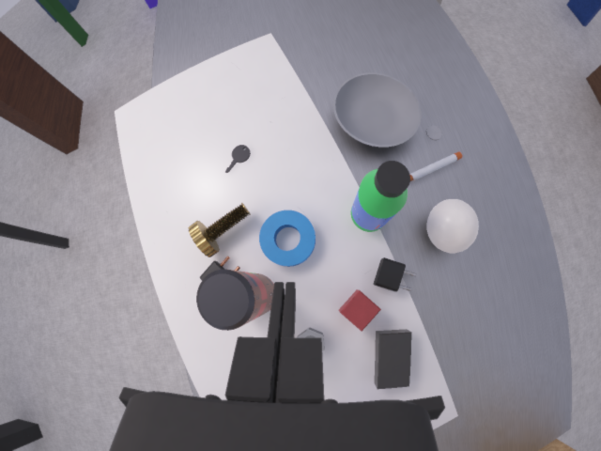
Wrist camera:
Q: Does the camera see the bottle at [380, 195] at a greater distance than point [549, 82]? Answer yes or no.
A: no
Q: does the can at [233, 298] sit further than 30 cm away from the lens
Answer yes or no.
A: no
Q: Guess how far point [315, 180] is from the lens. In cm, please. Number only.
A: 39.6
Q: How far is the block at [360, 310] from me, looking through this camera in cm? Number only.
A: 32.9
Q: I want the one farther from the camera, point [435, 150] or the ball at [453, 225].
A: point [435, 150]
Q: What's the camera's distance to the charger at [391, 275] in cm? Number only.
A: 34.5
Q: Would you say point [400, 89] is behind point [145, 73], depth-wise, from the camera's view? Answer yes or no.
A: no
